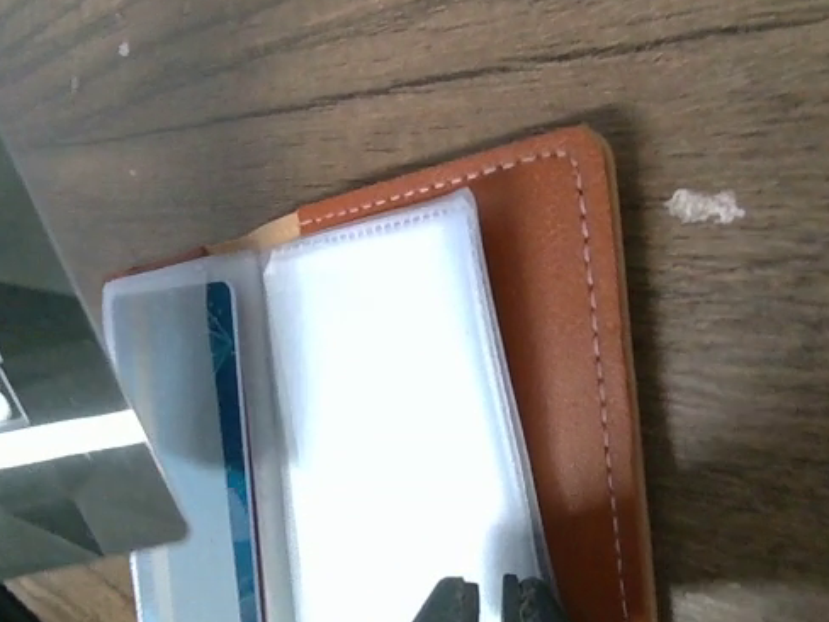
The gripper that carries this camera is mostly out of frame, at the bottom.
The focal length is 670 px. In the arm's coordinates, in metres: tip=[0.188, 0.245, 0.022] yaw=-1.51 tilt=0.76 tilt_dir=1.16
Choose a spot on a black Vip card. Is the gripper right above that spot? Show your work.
Black Vip card: pixel (50, 480)
Spot straight below the gripper: (495, 615)
Offset right in the picture: about -0.074 m
Offset up in the picture: about 0.014 m
Picture right, in the arm's axes = (cos(yaw), sin(yaw)) = (cos(-1.51), sin(-1.51)) = (0.061, -0.998)
Picture up, in the arm's axes = (-sin(yaw), cos(yaw)) = (0.998, 0.061)
Move = offset right * picture right + offset up * picture up = -0.074 * (0.061, -0.998) + 0.014 * (0.998, 0.061) = (0.009, 0.075) m
New position = tip + move = (0.188, 0.245) + (0.009, 0.075) = (0.197, 0.320) m
Distance to move = sqrt(0.009^2 + 0.075^2) = 0.076 m
Lined up (within 0.02 m)? 0.076 >= 0.02, so no
